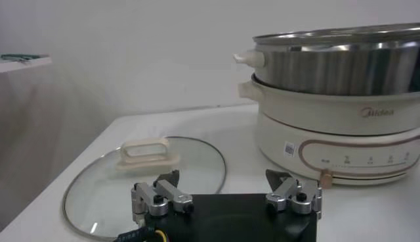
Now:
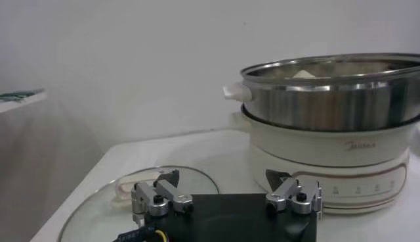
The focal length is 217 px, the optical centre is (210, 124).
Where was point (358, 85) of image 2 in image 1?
[381, 44]
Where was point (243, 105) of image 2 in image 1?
[254, 75]
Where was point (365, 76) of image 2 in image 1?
[390, 34]
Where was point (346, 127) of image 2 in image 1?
[363, 90]
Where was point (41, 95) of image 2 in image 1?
[46, 60]
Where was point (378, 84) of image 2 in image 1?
[404, 43]
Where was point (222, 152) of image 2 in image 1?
[228, 127]
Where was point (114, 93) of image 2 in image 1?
[120, 63]
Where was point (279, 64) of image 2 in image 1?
[292, 35]
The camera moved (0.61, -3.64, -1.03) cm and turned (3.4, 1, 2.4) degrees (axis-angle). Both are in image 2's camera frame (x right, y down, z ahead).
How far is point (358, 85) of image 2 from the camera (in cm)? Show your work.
In image 1: (381, 44)
Lens distortion: small
Corrected for the turn = (381, 44) rotated by (-3.4, -1, -2.4) degrees = (368, 53)
Shift in y = 53 - 85 = -32 px
Pixels from centre = 53 - 124 = -71 px
Depth = (focal length · move down - pixels from centre · move ahead) / shift = (217 · (-3.64) - (-71) · (-1.03)) / (-32) = (-789.88 - 73.13) / (-32) = -863.01 / (-32) = 27.0 cm
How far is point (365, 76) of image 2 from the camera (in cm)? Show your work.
In image 1: (390, 34)
Lens distortion: small
Corrected for the turn = (390, 34) rotated by (-3.4, -1, -2.4) degrees = (376, 43)
Shift in y = 43 - 76 = -33 px
Pixels from centre = 43 - 124 = -81 px
Depth = (focal length · move down - pixels from centre · move ahead) / shift = (217 · (-3.64) - (-81) · (-1.03)) / (-33) = (-789.88 - 83.43) / (-33) = -873.31 / (-33) = 26.5 cm
